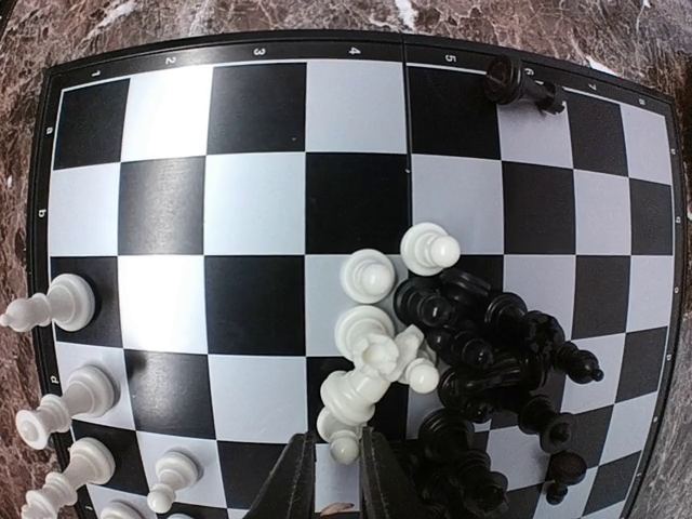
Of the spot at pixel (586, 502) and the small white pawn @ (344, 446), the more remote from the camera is the spot at pixel (586, 502).
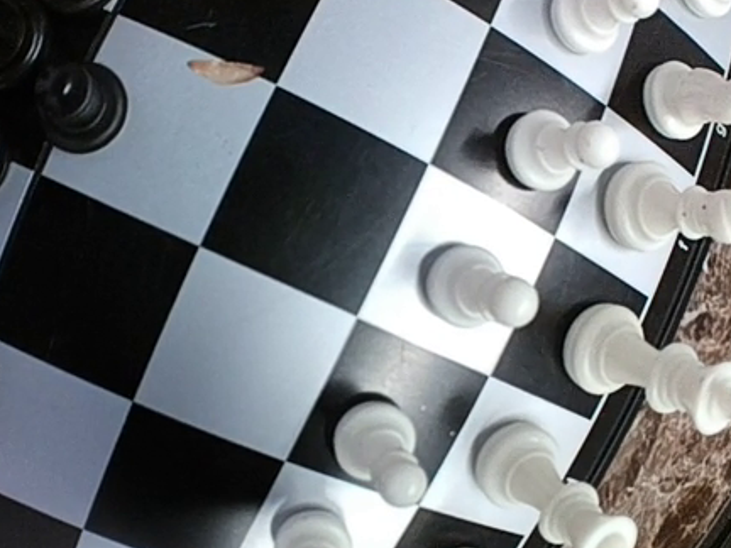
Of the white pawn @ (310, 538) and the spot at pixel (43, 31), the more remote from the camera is the white pawn @ (310, 538).
